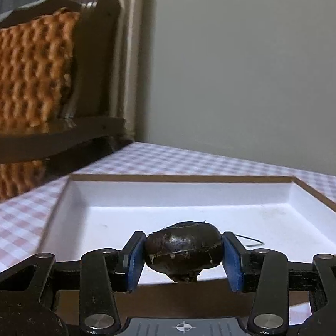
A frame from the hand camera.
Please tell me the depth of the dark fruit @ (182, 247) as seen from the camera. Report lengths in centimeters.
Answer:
12.9 cm, roughly.
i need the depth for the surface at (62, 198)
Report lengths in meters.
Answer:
I'd say 0.306 m.
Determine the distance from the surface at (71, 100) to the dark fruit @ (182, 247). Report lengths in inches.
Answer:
approx 22.8 in
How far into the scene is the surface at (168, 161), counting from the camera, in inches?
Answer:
23.6 in, roughly.
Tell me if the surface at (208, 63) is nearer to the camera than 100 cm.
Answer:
Yes
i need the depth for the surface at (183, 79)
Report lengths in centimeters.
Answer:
I'd estimate 71.3 cm.
